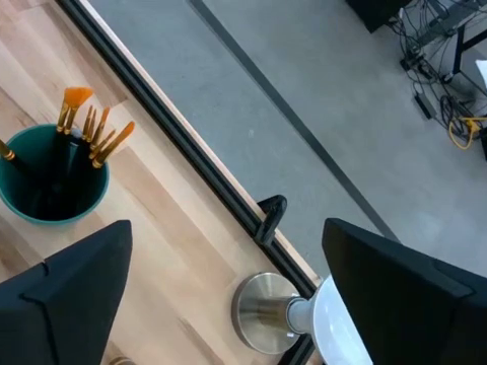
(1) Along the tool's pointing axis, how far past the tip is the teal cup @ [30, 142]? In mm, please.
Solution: 175
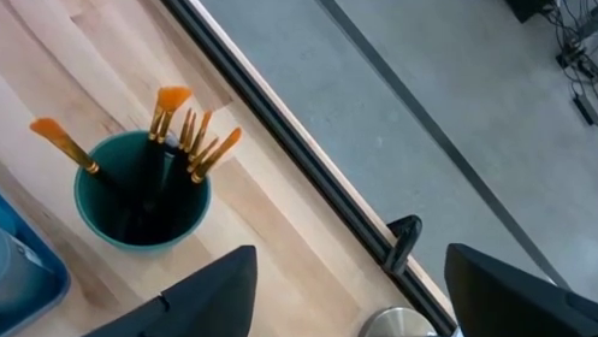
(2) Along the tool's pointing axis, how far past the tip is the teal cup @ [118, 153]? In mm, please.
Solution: 175
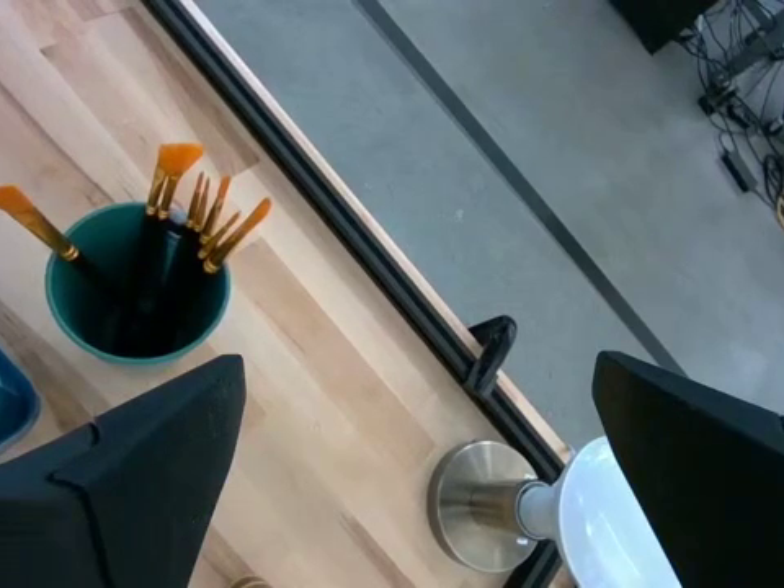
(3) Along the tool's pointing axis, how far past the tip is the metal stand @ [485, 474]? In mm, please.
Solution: 256
